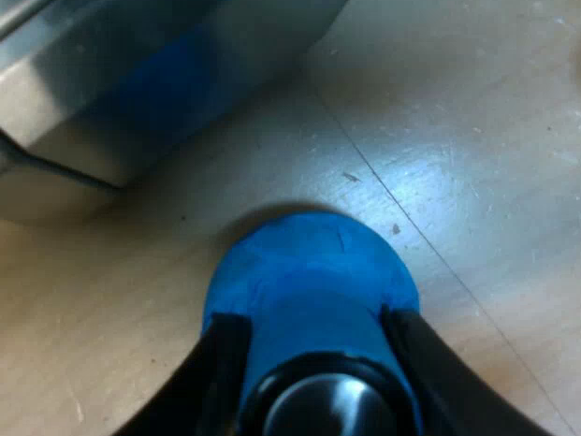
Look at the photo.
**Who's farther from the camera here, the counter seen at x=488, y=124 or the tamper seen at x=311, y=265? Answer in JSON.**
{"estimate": "counter"}

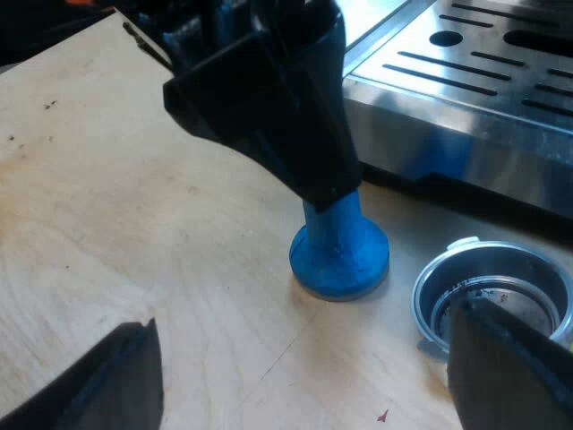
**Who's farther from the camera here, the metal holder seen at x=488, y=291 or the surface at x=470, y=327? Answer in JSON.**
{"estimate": "metal holder seen at x=488, y=291"}

